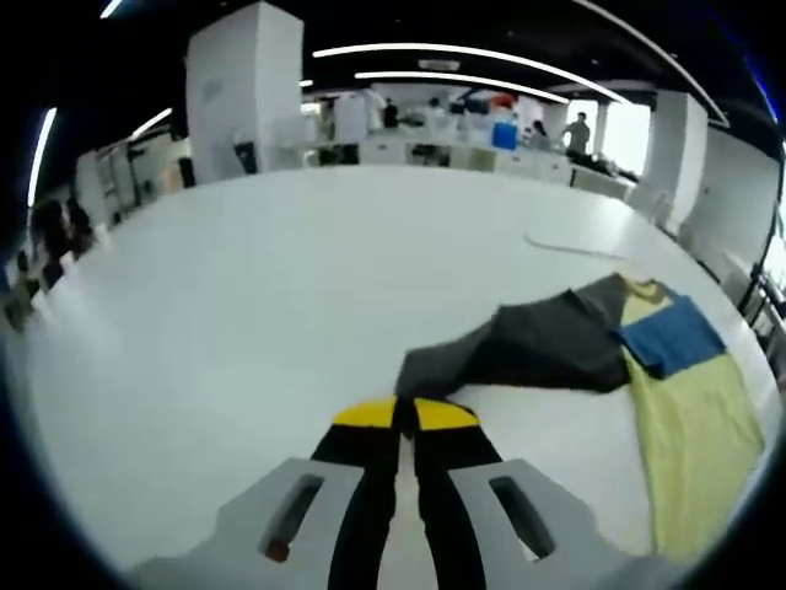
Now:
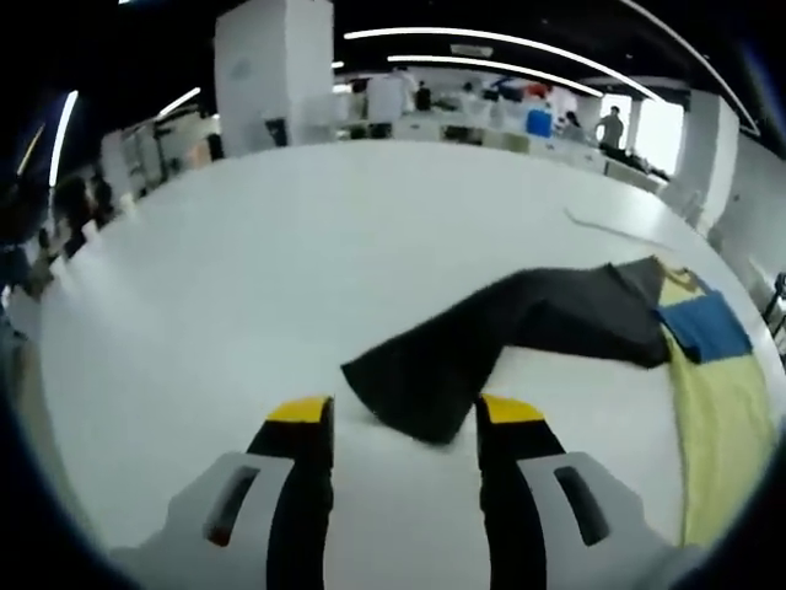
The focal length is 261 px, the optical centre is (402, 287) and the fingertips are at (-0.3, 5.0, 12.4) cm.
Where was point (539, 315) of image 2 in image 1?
[496, 353]
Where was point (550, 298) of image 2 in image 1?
[506, 335]
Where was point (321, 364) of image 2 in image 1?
[303, 395]
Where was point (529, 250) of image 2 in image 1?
[493, 277]
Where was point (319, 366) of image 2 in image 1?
[302, 397]
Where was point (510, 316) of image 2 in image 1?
[467, 353]
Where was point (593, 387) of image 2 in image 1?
[551, 417]
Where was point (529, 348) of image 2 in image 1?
[489, 385]
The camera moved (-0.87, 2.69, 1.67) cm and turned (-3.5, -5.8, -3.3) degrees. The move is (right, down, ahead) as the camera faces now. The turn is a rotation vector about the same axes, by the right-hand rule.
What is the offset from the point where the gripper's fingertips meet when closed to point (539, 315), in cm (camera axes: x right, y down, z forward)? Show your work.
Same point in image 1: (496, 353)
Lens distortion: too large to triangulate
Estimated depth ≈ 18.4 cm
Right of the camera ≈ 10.8 cm
Down from the camera ≈ 2.2 cm
From the fingertips = (right, down, depth) − fingertips = (10.8, 2.2, 18.4) − (-0.3, 5.0, 12.4) = (11.1, -2.8, 6.0) cm
Would closing now pinch that exact spot? no
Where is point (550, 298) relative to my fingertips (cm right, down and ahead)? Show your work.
Same point in image 1: (506, 335)
Lens distortion: too large to triangulate
Estimated depth ≈ 19.9 cm
Right of the camera ≈ 12.8 cm
Down from the camera ≈ 0.9 cm
From the fingertips = (right, down, depth) − fingertips = (12.8, 0.9, 19.9) − (-0.3, 5.0, 12.4) = (13.1, -4.1, 7.5) cm
Would closing now pinch that exact spot? no
